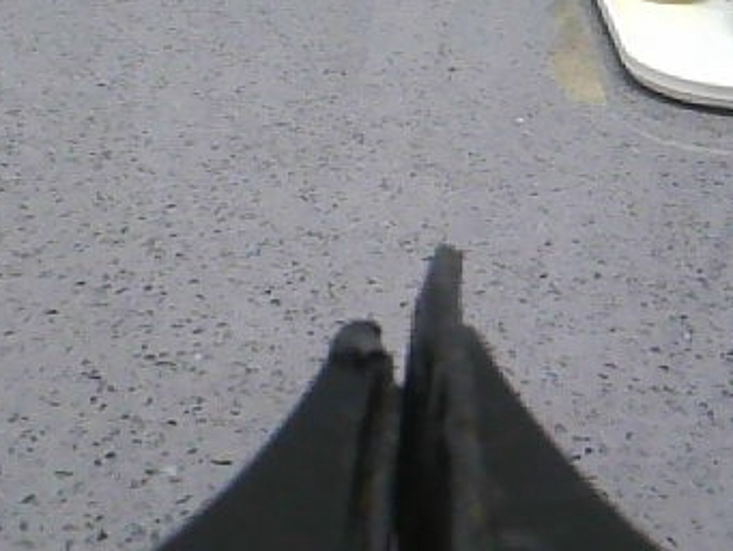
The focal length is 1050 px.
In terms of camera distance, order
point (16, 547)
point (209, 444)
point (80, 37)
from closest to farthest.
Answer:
point (16, 547), point (209, 444), point (80, 37)

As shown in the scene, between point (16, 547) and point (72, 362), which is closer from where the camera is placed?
point (16, 547)

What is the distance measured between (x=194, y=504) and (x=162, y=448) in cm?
1.8

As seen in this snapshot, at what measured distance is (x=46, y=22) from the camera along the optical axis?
436 millimetres

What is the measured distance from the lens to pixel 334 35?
1.519 feet

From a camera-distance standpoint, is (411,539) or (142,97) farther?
(142,97)

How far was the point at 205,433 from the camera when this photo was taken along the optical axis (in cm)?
23.3

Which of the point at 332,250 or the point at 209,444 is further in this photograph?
the point at 332,250

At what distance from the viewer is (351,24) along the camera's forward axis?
18.91 inches

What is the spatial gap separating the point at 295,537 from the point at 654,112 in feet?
1.235

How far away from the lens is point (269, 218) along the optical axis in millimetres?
315

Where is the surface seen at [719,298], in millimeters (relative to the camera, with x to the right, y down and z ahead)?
(102, 7, 303)

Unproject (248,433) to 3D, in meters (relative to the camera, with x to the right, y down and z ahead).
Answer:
(-0.025, 0.034, 0.234)

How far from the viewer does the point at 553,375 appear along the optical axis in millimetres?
263

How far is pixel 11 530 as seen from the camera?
0.206 meters

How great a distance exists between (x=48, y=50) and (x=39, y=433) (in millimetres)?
225

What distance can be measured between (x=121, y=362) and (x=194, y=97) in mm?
159

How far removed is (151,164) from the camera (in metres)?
0.337

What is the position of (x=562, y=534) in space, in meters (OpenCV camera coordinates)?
(0.014, 0.019, 0.078)

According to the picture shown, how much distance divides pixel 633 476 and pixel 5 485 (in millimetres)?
130

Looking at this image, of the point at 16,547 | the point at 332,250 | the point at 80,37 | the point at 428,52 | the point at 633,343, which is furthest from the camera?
the point at 428,52

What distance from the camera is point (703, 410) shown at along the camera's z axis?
0.257 meters

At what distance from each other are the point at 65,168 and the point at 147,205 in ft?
0.110
